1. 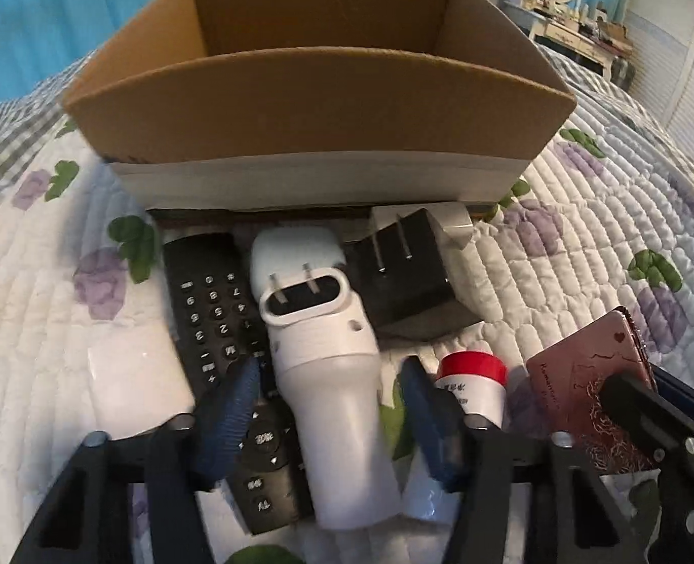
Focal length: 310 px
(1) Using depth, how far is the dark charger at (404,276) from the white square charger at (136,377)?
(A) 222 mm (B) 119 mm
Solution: (B)
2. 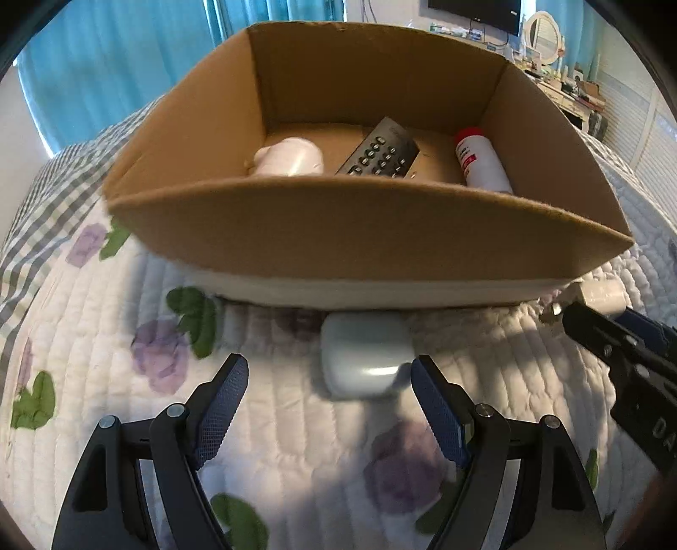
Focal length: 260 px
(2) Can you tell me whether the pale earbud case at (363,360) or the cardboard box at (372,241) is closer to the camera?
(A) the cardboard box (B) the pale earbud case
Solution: (A)
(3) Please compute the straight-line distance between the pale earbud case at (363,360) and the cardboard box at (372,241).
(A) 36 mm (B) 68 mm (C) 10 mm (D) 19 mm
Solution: (B)
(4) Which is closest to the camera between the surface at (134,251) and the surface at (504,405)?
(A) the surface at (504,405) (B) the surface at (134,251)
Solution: (A)
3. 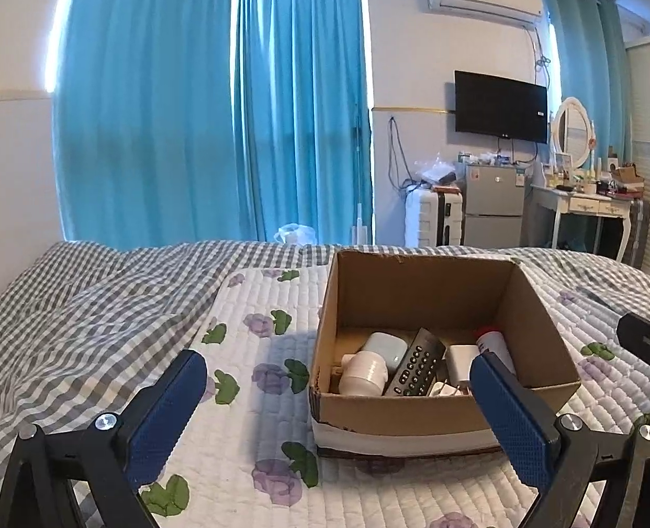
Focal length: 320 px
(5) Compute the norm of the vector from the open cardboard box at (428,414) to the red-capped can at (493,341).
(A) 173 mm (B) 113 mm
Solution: (A)
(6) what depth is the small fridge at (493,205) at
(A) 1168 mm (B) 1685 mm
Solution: (B)
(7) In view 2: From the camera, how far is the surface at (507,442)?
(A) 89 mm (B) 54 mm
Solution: (B)
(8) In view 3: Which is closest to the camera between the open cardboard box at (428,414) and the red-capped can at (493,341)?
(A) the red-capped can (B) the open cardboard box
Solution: (B)
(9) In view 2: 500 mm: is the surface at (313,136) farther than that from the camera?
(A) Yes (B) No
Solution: (B)
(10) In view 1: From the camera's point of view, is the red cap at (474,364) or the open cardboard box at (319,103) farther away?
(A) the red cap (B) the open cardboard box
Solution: (A)
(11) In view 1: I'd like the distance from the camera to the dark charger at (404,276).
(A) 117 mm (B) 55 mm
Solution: (A)
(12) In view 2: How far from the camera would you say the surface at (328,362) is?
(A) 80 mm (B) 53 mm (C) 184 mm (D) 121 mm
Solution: (D)
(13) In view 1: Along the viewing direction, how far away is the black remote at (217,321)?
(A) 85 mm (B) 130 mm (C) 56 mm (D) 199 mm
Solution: (B)
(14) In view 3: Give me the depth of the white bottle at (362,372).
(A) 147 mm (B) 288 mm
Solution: (B)
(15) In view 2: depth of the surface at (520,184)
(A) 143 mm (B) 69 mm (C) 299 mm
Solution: (A)
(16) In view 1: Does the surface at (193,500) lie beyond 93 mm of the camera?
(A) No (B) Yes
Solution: (A)
